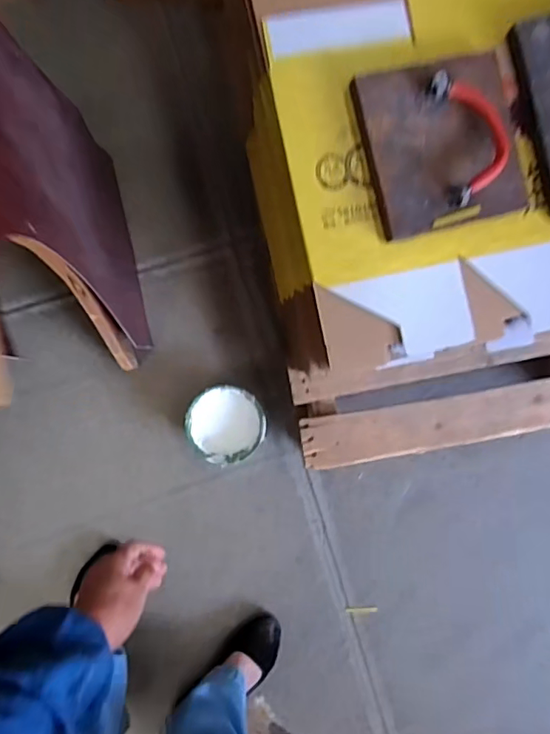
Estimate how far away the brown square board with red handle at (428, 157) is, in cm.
63.7
